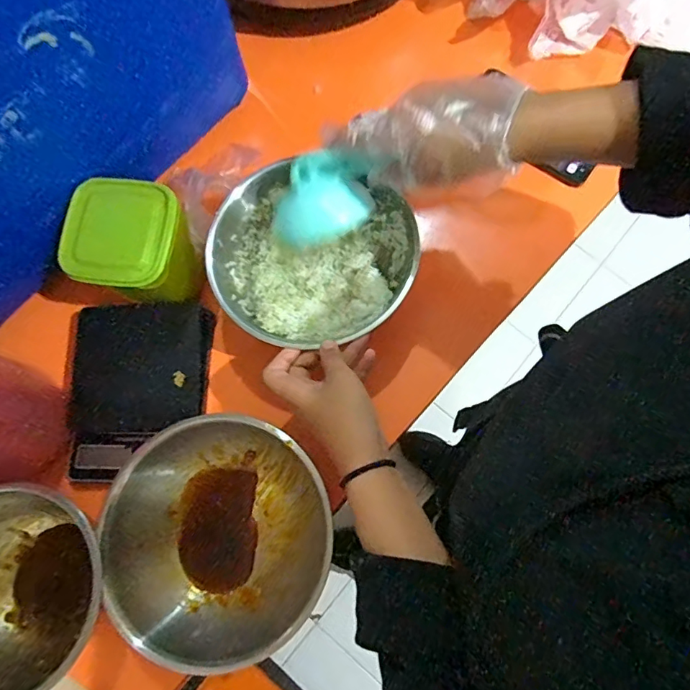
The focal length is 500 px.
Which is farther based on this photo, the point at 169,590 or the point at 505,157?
the point at 169,590

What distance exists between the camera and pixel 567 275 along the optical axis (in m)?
1.347

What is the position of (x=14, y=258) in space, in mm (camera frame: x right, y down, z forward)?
(-304, -80, 478)

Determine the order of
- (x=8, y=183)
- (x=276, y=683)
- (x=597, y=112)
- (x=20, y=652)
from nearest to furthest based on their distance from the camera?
(x=597, y=112) → (x=8, y=183) → (x=20, y=652) → (x=276, y=683)

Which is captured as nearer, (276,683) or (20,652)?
(20,652)

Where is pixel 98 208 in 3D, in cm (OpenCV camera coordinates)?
(-22.2, -12.5, 46.6)

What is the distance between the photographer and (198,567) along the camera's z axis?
481 mm

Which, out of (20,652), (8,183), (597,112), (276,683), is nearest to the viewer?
(597,112)

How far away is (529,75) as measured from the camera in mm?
571

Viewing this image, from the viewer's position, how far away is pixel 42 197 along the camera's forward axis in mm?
454

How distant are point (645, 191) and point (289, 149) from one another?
38.6 centimetres

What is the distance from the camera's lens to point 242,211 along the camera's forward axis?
0.515 m

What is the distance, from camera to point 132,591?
42.8 centimetres

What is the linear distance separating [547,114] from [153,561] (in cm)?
48.2

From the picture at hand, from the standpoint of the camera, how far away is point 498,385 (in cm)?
133.7

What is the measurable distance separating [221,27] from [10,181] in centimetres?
25.4

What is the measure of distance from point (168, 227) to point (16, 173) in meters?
0.118

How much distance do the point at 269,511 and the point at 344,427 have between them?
158mm

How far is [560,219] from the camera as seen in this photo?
0.536 m

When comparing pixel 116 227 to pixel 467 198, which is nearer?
pixel 116 227

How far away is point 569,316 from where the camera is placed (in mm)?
1357

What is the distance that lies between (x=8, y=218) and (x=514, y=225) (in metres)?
0.491

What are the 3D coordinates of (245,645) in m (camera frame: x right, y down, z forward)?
(-0.086, 0.264, 0.443)
